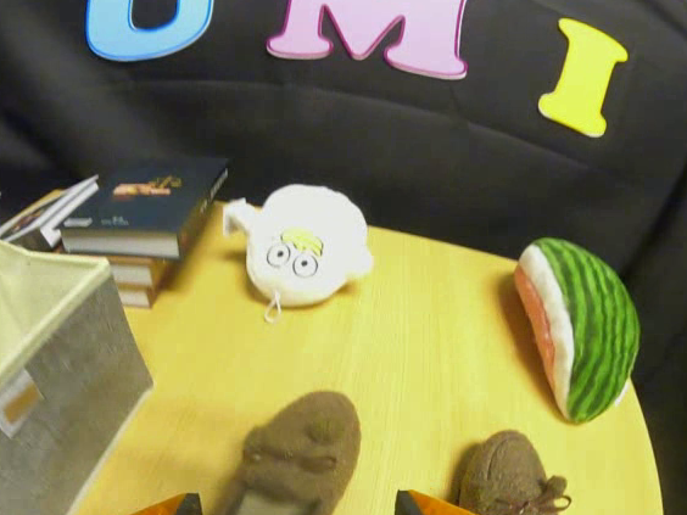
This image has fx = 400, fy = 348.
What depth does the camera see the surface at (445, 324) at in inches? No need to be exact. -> Roughly 19 in from the viewpoint.
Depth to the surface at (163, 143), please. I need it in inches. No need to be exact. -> 29 in from the camera.
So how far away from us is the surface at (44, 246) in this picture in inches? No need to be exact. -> About 15 in.
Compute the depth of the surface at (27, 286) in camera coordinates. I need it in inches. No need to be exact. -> The depth is 11 in.
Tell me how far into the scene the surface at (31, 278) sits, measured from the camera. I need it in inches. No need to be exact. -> Looks like 10 in.
